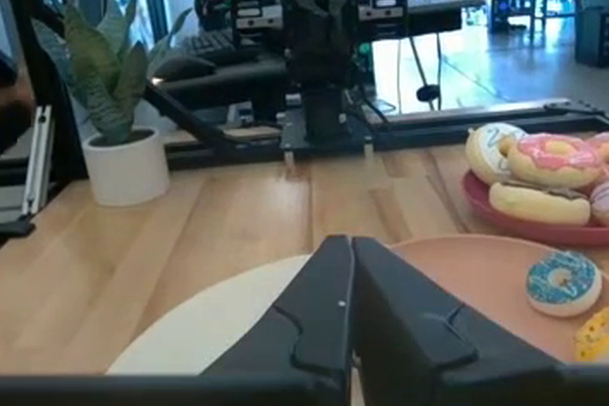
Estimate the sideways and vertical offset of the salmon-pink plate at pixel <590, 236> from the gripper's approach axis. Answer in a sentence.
Move 0.222 meters right and 0.156 meters down.
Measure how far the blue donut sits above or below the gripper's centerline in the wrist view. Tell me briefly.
Target offset 0.145 meters down.
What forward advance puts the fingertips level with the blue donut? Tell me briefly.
0.233 meters ahead.
